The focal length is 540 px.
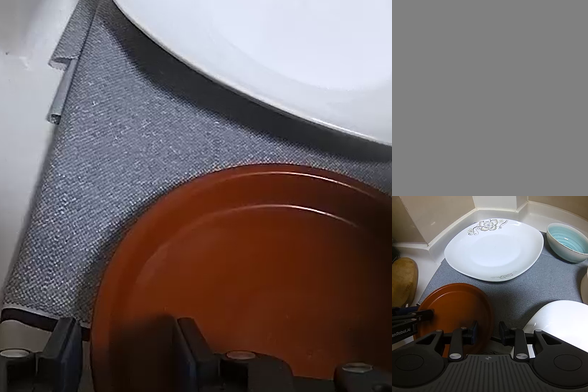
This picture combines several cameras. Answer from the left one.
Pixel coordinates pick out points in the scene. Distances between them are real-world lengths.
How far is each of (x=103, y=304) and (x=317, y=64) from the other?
14.9cm

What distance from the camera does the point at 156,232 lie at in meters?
0.173

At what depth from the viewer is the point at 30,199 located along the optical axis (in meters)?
0.193

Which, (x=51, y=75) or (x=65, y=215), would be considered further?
(x=51, y=75)

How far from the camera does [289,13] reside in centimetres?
25.6

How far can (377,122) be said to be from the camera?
0.217 m

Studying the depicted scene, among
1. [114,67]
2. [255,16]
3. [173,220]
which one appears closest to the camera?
[173,220]

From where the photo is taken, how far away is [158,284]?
6.69 inches

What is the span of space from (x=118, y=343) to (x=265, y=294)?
55 millimetres

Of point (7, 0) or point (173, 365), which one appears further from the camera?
point (7, 0)

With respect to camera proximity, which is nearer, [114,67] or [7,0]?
[7,0]

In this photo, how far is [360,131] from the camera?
201mm

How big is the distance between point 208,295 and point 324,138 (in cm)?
9.3

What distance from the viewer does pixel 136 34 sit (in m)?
0.233

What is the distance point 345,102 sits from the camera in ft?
0.735

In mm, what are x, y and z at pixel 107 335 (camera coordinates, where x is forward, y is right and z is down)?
(149, -25, 40)

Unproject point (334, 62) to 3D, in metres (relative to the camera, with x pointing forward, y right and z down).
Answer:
(0.240, 0.066, -0.062)

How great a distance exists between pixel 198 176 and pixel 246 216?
2.2 cm

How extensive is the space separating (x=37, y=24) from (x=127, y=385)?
0.537 ft

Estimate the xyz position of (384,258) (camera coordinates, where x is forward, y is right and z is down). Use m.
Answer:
(0.194, 0.072, 0.023)

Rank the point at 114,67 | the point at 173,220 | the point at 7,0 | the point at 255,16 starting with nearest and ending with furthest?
1. the point at 173,220
2. the point at 7,0
3. the point at 114,67
4. the point at 255,16

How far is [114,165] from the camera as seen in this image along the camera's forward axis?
0.199m

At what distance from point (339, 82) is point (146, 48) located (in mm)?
88
